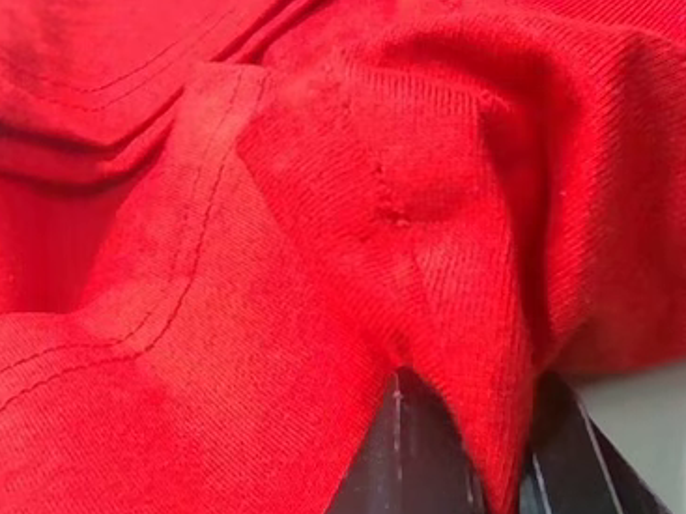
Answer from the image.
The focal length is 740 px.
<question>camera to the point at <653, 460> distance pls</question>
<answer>About 9.3 cm</answer>
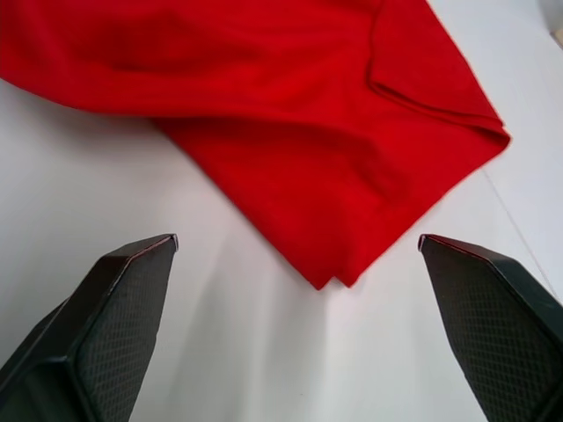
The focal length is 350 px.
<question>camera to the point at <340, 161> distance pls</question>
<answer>About 17.4 cm</answer>
